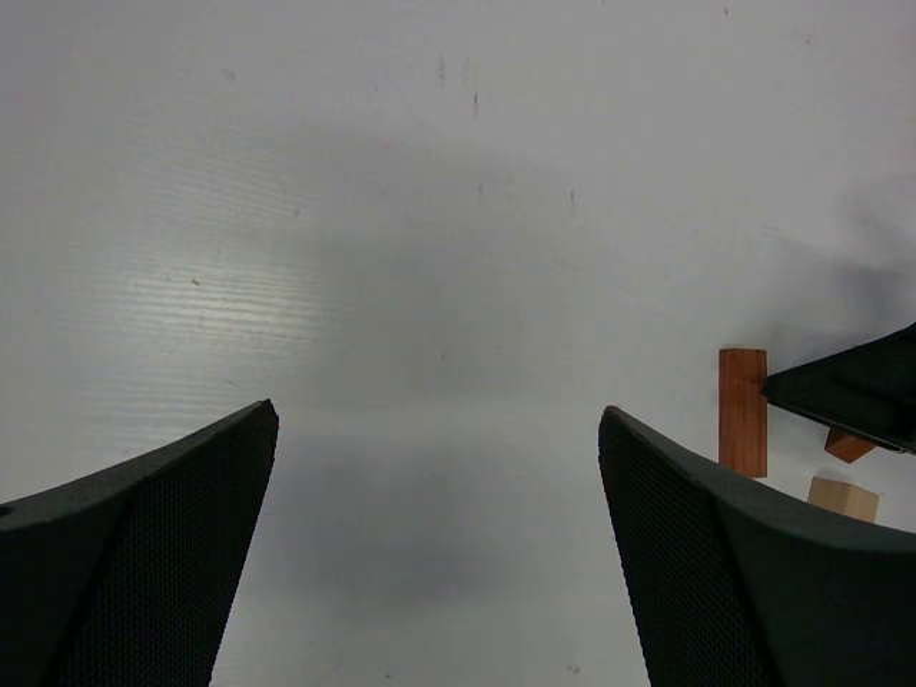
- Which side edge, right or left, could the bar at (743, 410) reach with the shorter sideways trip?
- Right
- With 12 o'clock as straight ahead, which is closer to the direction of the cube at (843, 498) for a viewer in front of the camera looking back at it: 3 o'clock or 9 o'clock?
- 9 o'clock
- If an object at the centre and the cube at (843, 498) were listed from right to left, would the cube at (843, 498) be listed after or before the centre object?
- Before
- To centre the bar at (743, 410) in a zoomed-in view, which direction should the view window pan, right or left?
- Right
